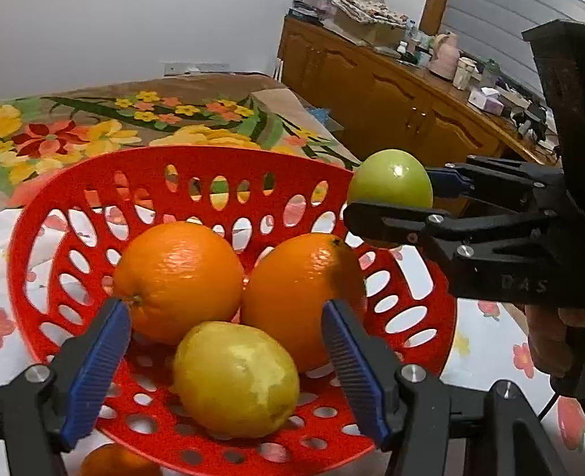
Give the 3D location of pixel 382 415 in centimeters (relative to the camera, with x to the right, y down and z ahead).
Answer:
(2.3, 4.2, 7.4)

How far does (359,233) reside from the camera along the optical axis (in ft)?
0.560

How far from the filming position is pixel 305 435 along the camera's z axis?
0.155 meters

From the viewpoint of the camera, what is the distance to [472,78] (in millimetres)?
1387

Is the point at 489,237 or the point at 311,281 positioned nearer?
the point at 489,237

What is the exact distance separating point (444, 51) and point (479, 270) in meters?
1.707

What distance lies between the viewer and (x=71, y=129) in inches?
32.02

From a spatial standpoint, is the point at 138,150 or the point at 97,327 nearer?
the point at 97,327

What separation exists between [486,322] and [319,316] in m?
0.248

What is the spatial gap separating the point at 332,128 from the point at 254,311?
168.4 centimetres

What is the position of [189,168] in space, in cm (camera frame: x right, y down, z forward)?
(-7.8, -5.3, 25.2)

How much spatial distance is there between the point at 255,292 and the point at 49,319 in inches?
4.45

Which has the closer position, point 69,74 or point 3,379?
point 3,379

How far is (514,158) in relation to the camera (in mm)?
1138

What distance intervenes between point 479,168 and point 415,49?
5.780 feet

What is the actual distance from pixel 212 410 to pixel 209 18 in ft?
6.819

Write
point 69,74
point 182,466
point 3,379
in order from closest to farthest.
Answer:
point 182,466
point 3,379
point 69,74

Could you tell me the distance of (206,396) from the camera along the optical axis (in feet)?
0.458

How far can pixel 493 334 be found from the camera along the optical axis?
1.038 ft

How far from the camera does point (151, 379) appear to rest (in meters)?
0.196

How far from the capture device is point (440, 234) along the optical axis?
0.456 ft

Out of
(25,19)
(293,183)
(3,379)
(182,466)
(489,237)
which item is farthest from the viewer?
(25,19)

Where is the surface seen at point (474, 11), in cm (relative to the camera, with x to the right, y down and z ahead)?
(103.4, -113.4, 136.3)
